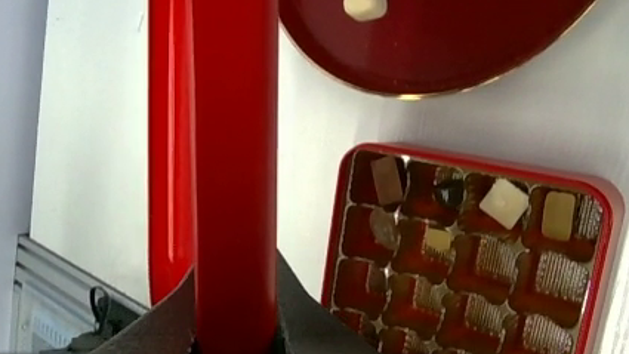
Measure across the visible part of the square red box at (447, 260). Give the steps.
Physical size ≈ 18.7 cm
Endpoints: (329, 241), (605, 287)
Size in pixels = √((605 - 329)² + (287 - 241)²) = 280 px
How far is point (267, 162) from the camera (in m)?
0.082
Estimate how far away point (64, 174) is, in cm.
78.1
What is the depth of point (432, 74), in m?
0.445
